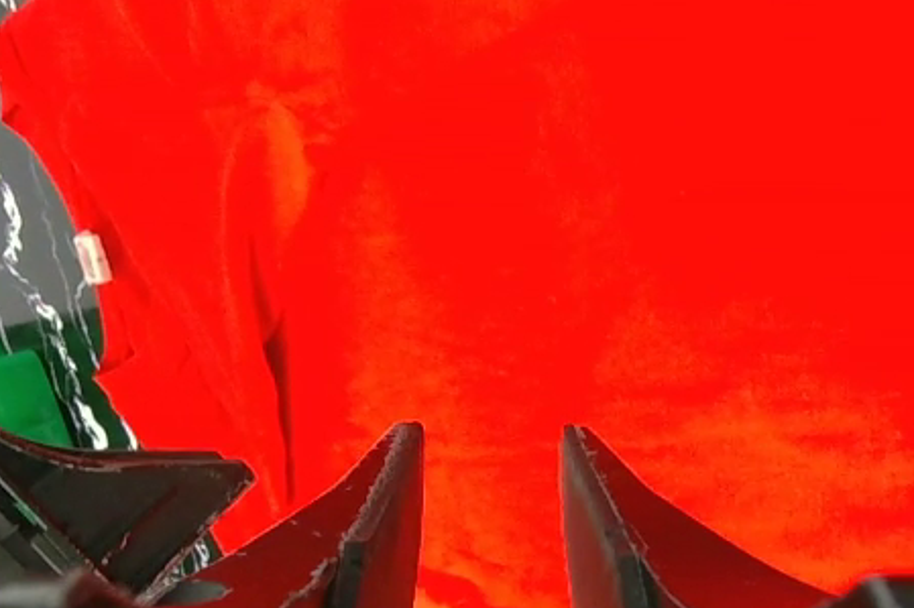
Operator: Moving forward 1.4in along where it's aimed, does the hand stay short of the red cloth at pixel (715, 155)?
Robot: yes
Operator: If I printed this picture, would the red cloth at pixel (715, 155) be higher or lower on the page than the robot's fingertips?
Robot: higher
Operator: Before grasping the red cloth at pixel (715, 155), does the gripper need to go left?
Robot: no
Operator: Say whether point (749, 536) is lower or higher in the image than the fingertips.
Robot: lower
